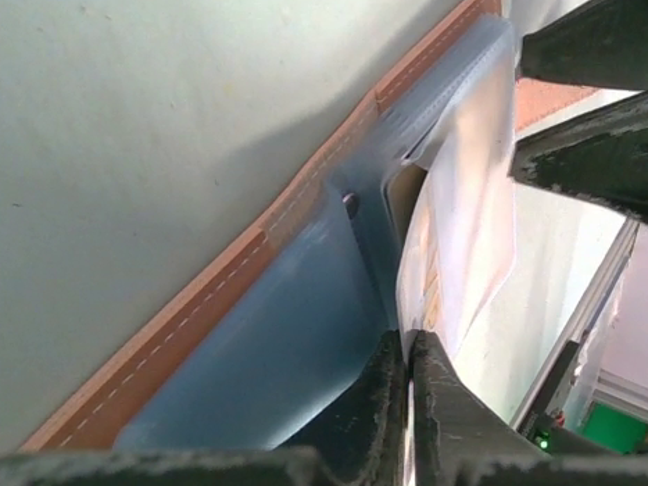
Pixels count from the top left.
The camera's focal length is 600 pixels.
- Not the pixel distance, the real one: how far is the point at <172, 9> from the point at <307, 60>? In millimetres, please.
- 31 mm.
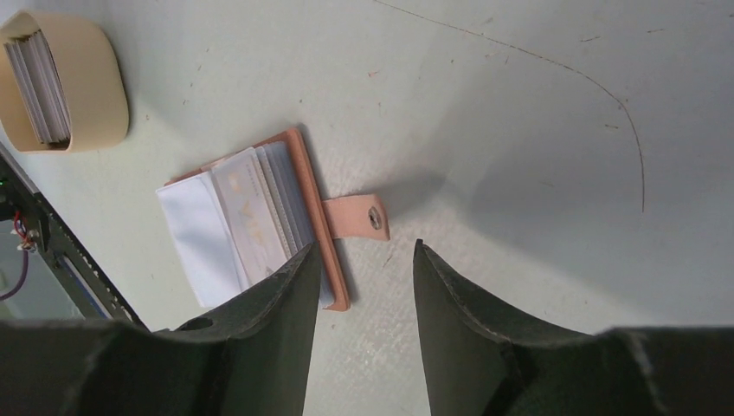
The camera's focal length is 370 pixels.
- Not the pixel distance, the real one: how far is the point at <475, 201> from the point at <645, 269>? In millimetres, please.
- 63 mm.
